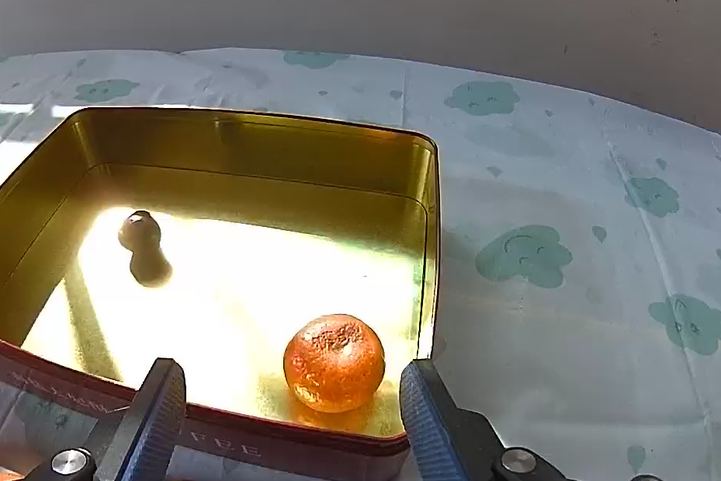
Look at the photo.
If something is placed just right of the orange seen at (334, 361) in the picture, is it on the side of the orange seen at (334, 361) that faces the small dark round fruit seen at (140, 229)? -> No.
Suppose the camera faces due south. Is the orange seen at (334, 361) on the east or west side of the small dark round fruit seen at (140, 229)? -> West.
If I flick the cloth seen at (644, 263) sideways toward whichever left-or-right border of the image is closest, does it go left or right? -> Right.
